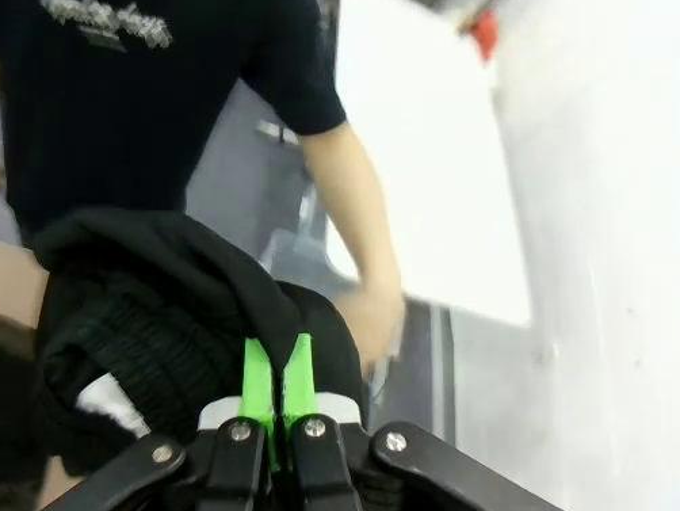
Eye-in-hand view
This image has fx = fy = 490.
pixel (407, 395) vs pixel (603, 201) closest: pixel (603, 201)
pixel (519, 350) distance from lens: 5.9 ft
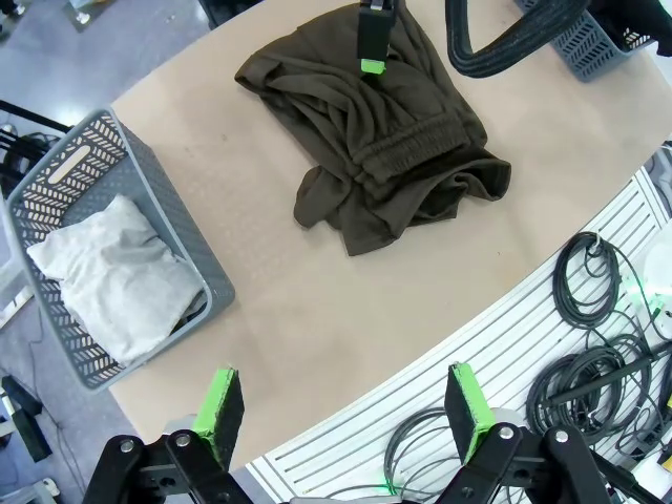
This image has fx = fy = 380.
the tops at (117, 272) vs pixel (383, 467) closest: the tops at (117, 272)
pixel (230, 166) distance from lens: 1.7 ft
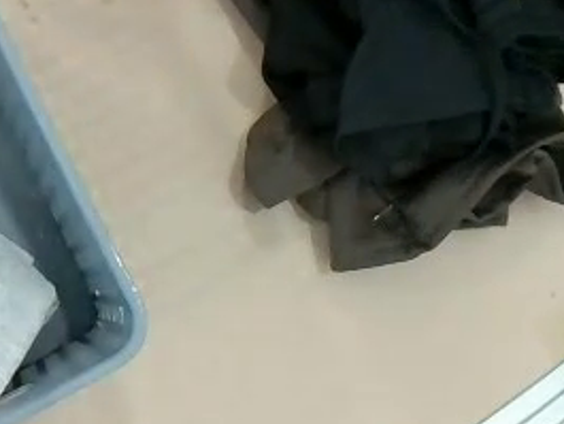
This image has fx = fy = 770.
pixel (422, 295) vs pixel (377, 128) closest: pixel (377, 128)
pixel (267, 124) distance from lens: 1.7 ft
